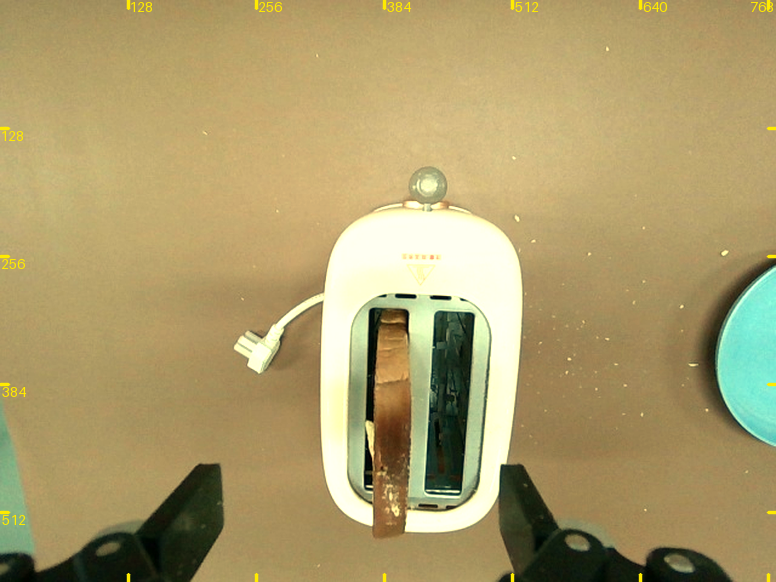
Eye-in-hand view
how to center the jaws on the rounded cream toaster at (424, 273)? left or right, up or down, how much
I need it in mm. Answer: right: 30 mm, up: 65 mm
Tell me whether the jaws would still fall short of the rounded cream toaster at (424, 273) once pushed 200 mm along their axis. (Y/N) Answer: N
